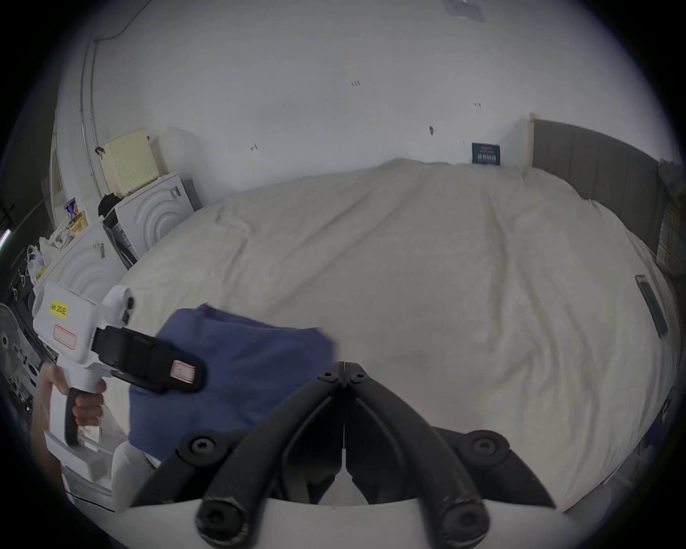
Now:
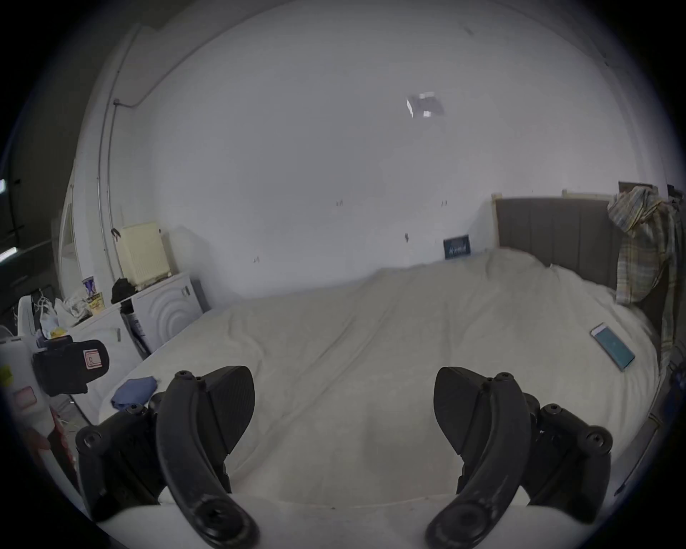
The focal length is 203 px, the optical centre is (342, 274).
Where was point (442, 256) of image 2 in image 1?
[469, 159]
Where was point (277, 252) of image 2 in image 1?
[278, 136]
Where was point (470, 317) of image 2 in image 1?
[514, 210]
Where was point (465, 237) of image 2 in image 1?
[496, 147]
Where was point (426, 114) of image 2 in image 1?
[461, 17]
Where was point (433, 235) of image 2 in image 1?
[461, 136]
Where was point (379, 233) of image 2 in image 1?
[400, 120]
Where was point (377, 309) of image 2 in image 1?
[397, 188]
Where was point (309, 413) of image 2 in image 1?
[303, 297]
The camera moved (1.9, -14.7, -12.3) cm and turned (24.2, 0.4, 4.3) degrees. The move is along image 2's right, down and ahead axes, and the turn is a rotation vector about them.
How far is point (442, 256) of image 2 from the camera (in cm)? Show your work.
In image 1: (469, 159)
Lens distortion: too large to triangulate
Estimated depth ~ 114.9 cm
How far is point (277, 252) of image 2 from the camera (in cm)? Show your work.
In image 1: (278, 136)
Lens distortion: too large to triangulate
Estimated depth ~ 127.7 cm
